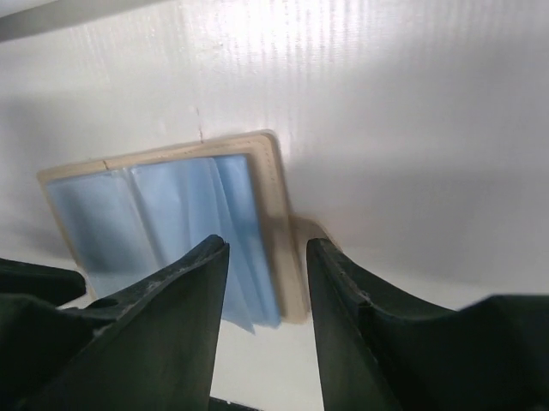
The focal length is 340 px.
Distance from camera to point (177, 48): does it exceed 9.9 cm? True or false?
true
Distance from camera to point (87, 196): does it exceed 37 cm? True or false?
false
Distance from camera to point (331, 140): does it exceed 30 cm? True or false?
false
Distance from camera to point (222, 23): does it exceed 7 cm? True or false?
true
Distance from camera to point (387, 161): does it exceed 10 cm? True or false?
true
